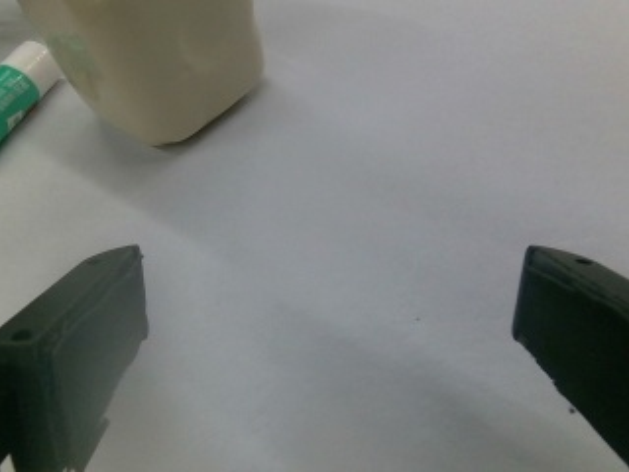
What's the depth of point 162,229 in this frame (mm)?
174 mm

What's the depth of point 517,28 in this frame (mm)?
236 mm

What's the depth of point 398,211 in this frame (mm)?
168 mm

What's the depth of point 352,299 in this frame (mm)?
147 mm

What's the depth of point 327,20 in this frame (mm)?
262 mm

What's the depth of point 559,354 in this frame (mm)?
83 mm

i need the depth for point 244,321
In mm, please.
146 mm

